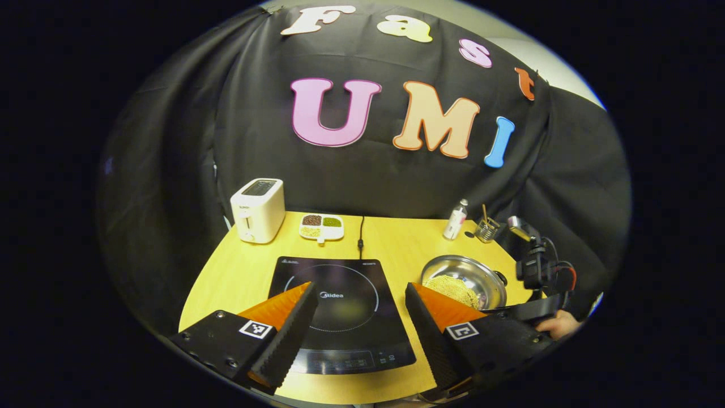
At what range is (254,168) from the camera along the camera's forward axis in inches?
23.29

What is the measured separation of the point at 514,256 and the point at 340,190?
1.228 meters

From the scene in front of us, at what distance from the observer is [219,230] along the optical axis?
2.162 ft

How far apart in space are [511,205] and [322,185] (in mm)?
1042

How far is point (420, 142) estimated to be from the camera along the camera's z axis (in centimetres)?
58.6

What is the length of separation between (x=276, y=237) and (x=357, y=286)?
335 millimetres

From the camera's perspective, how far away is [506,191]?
2.519 ft

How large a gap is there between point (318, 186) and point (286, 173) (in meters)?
0.131

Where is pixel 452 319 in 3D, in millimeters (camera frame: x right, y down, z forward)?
(54, 77, 81)

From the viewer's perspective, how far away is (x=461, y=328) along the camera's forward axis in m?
0.063

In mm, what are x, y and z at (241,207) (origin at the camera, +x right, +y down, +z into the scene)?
(-335, -1, 418)

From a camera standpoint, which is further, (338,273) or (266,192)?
(266,192)

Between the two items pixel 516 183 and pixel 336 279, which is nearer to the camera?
pixel 336 279

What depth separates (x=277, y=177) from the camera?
0.625 m

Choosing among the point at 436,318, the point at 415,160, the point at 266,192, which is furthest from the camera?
the point at 415,160

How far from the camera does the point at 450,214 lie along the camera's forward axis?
79.2cm

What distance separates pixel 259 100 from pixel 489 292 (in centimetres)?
100.2

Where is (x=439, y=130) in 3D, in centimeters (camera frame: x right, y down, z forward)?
(27.5, -32.1, 56.1)

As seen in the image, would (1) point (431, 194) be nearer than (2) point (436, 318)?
No

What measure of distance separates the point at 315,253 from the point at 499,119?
97.0 cm

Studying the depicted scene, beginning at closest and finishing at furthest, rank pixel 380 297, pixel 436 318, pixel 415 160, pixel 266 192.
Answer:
pixel 436 318
pixel 380 297
pixel 266 192
pixel 415 160

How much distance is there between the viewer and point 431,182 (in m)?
0.693

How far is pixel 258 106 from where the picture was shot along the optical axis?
1.561 feet
